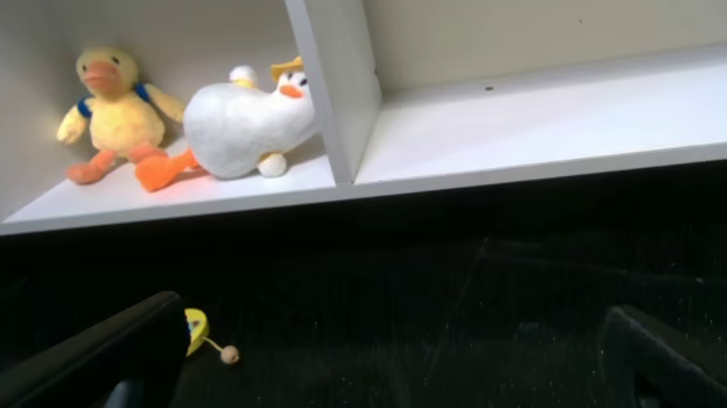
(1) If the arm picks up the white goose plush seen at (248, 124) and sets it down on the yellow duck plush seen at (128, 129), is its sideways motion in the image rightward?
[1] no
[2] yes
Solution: 1
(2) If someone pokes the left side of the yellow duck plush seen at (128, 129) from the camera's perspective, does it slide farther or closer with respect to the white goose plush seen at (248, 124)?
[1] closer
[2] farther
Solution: 1
